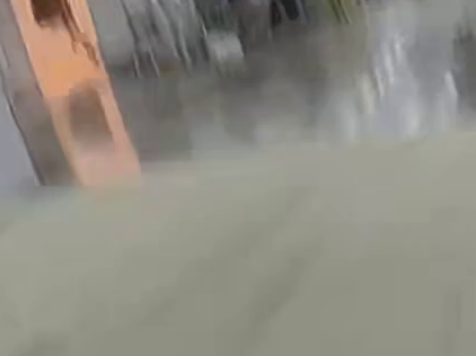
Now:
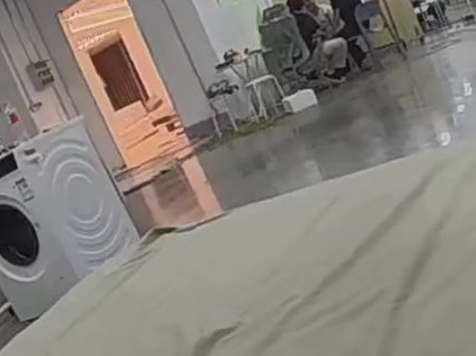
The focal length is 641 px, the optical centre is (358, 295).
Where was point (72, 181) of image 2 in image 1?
out of view
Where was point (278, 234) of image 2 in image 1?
[146, 221]
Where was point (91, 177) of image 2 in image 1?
out of view
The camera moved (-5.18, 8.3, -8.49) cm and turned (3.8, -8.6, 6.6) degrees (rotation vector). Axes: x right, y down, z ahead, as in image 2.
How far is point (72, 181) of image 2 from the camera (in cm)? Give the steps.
Match in image 1: out of view, so can't triangulate
Depth ≈ 295.8 cm
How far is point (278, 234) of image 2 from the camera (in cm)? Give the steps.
Match in image 1: (146, 221)
Lens distortion: too large to triangulate
Depth ≈ 107.6 cm
